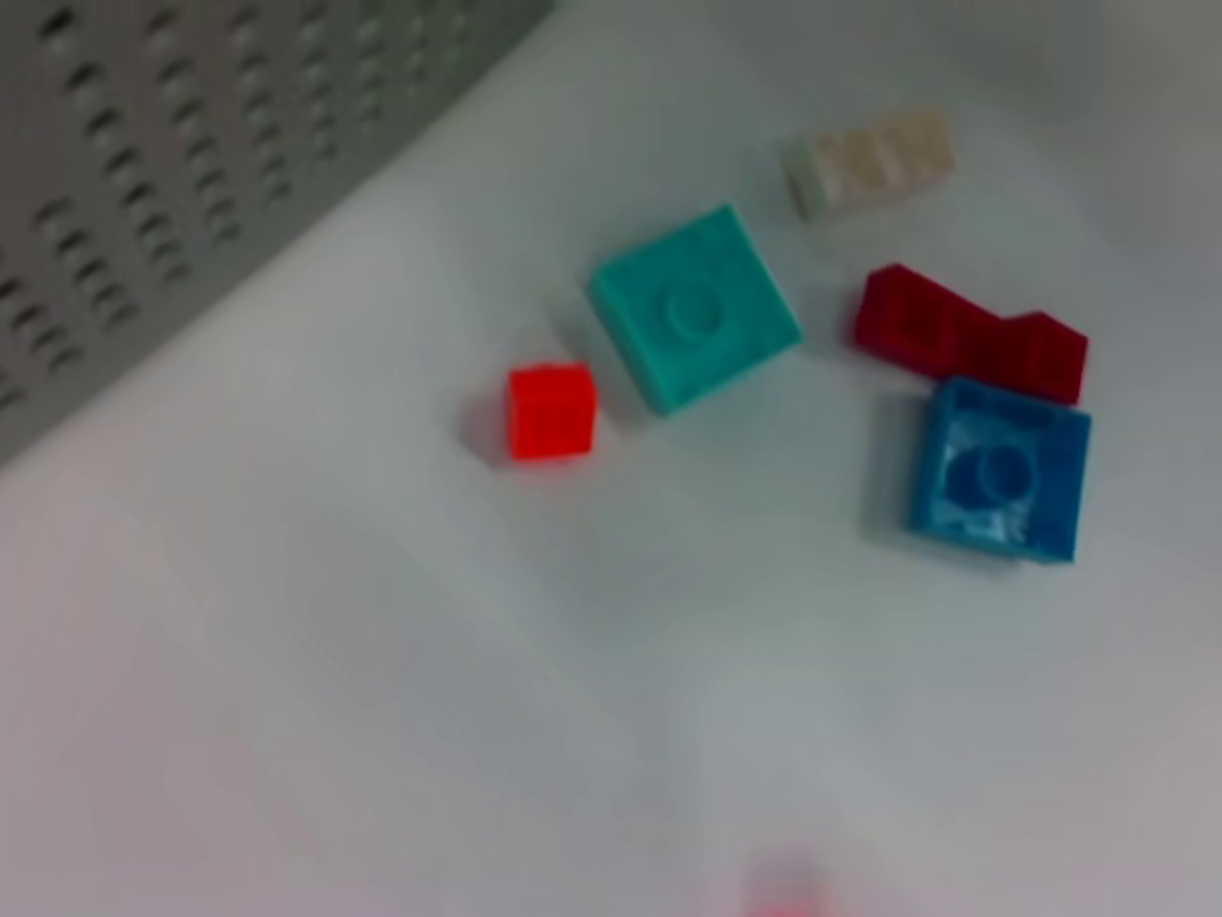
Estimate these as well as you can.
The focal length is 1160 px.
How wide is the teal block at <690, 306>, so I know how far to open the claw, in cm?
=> Approximately 3 centimetres.
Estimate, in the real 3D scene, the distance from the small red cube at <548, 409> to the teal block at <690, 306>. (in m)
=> Approximately 0.04 metres.
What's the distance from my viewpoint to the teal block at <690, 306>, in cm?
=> Approximately 23 centimetres.
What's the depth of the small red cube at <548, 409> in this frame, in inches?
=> Approximately 9 inches.
